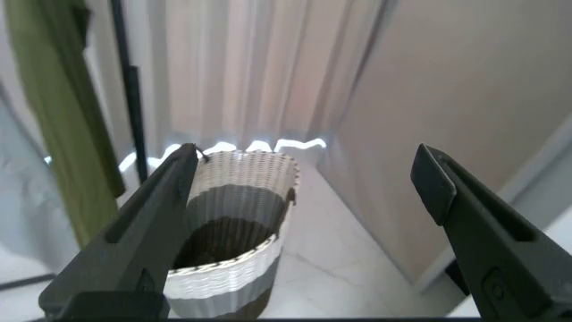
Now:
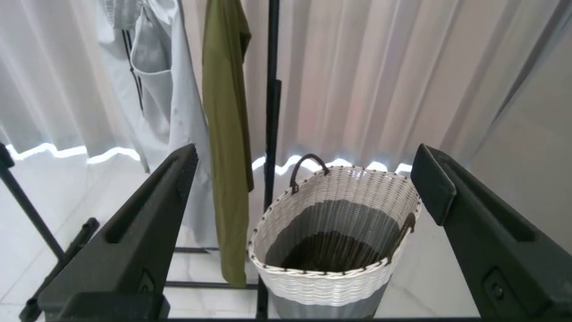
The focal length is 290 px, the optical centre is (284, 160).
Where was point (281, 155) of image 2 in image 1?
[157, 146]
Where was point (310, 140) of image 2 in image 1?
[187, 127]
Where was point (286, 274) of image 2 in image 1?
[177, 275]
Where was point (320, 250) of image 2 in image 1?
[213, 238]
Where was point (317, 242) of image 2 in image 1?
[209, 231]
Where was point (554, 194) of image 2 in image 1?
[395, 151]
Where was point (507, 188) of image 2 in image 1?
[364, 150]
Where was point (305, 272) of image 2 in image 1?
[196, 268]
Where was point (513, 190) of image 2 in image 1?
[369, 152]
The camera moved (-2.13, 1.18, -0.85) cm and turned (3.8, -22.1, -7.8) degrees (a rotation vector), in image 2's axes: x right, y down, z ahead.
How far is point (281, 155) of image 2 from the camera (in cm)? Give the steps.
In image 1: (157, 146)
Lens distortion: small
With the camera's turn undone = (157, 146) rotated by (-3.8, 22.1, 7.8) degrees = (277, 157)
Parallax in x = 277 − 281 = -4 px, too small to triangulate
Depth ≈ 163.4 cm
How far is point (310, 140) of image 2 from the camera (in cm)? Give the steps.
In image 1: (187, 127)
Lens distortion: small
With the camera's turn undone = (187, 127) rotated by (-3.8, 22.1, 7.8) degrees = (306, 143)
Parallax in x = 306 − 310 = -4 px, too small to triangulate
Depth ≈ 160.0 cm
